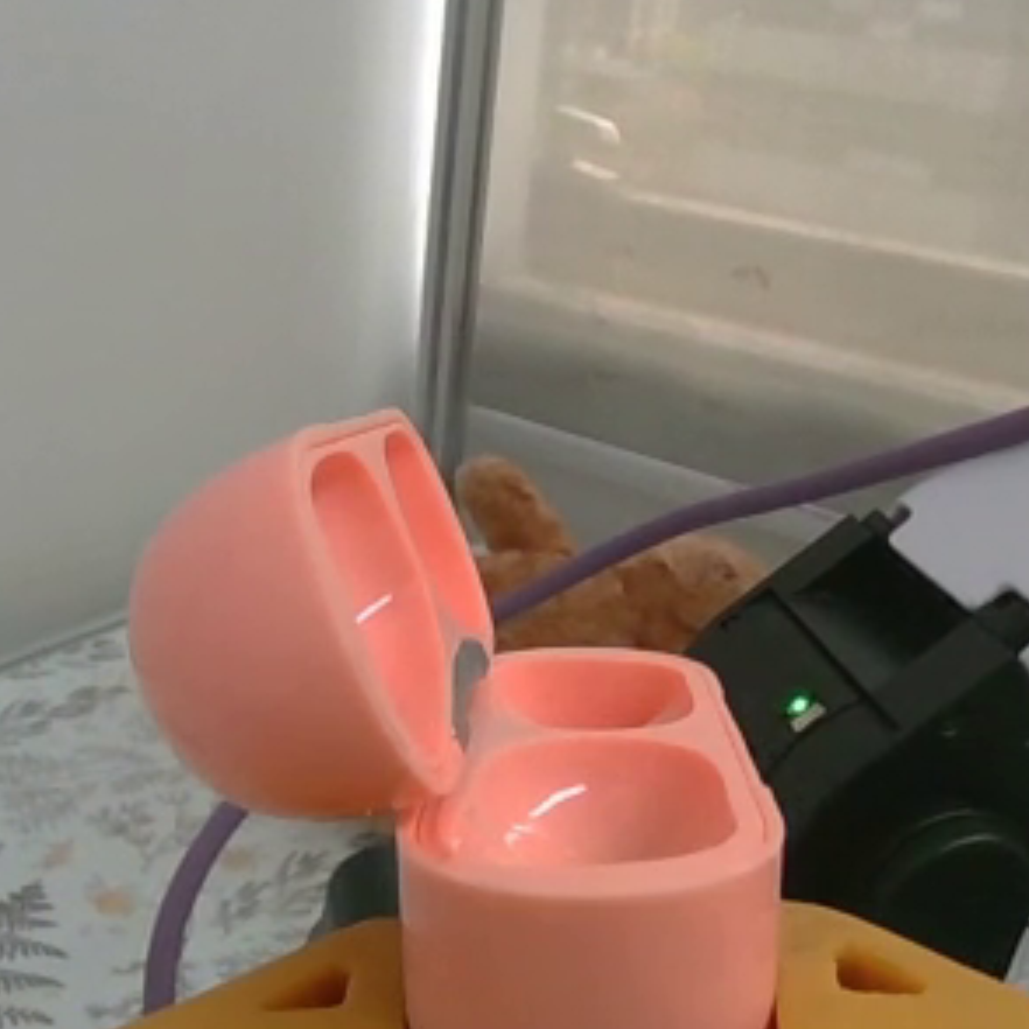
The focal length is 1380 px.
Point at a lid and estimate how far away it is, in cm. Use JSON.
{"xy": [309, 617], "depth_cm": 6.8}
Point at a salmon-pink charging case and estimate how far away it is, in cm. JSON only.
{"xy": [589, 820], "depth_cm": 7.6}
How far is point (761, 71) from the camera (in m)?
0.93
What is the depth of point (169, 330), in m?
0.88
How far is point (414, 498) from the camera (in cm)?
10.0
